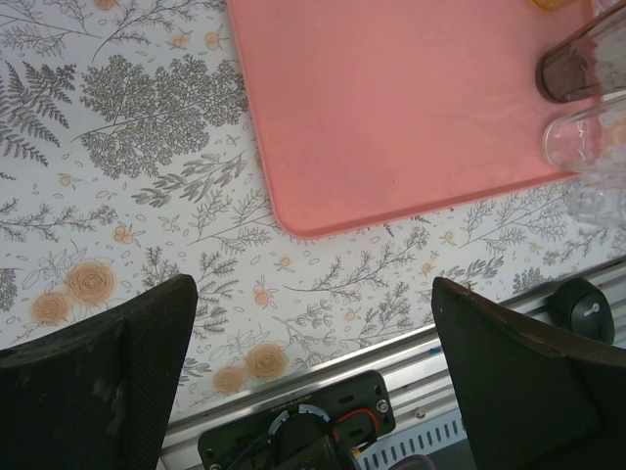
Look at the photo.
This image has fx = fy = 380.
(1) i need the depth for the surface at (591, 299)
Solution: 41.7 cm
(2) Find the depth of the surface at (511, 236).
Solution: 42.5 cm
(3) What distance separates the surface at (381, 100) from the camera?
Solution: 37.9 cm
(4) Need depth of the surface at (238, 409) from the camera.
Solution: 38.6 cm
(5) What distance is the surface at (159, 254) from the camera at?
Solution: 35.7 cm
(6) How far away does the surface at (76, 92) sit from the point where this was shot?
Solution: 33.1 cm
